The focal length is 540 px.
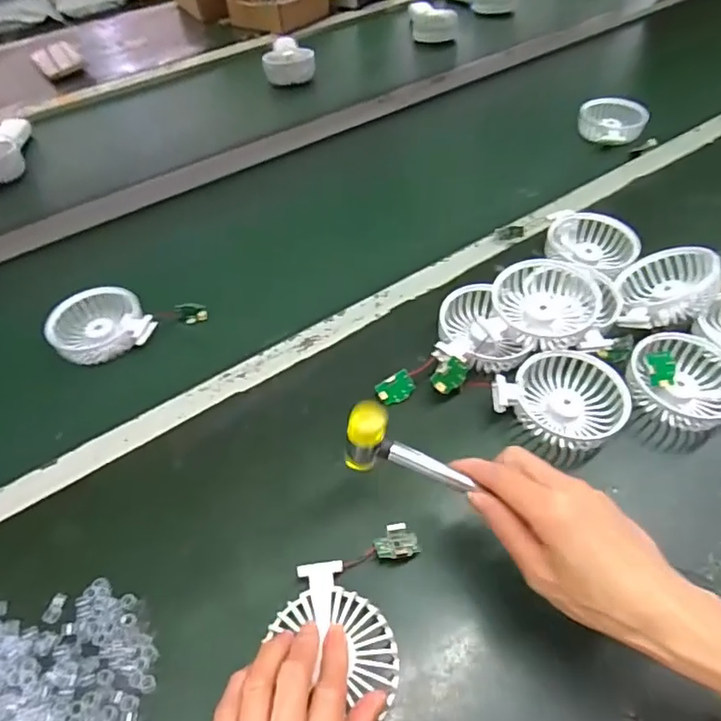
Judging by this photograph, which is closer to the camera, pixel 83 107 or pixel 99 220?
pixel 99 220

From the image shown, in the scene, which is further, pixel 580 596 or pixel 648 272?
pixel 648 272

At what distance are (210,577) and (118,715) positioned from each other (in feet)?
0.307

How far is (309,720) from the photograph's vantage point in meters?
0.280

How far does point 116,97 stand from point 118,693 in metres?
0.960

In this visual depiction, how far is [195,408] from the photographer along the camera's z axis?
0.498m

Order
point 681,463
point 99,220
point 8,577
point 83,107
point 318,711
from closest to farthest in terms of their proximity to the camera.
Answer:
point 318,711, point 8,577, point 681,463, point 99,220, point 83,107

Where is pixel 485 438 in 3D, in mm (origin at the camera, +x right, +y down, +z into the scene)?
(108, 67, 466)

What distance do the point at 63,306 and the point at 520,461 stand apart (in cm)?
49.0

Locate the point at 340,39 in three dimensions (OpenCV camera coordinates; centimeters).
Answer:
(-4.4, -69.8, 117.3)

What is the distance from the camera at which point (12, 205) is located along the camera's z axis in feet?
2.691

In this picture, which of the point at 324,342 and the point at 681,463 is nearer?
the point at 681,463

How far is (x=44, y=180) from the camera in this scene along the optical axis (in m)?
0.859

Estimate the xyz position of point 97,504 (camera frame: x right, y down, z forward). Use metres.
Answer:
(-0.207, 0.113, 0.423)

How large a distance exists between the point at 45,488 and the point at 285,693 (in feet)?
0.919

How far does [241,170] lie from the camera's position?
854 millimetres

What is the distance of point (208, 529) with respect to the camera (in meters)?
0.403

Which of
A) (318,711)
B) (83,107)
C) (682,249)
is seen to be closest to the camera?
(318,711)

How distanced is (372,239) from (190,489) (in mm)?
635

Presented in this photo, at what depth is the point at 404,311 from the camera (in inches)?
21.77

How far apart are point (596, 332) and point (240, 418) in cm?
32.7

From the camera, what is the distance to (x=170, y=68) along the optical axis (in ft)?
3.413

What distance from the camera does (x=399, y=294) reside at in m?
0.586
